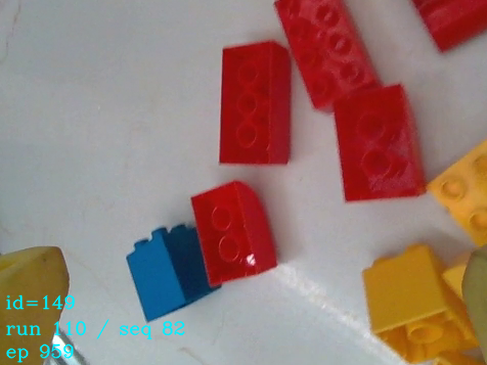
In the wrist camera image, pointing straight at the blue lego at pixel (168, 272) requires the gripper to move down.
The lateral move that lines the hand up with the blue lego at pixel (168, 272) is 2 in left.
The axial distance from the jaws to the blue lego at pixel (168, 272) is 3 in.
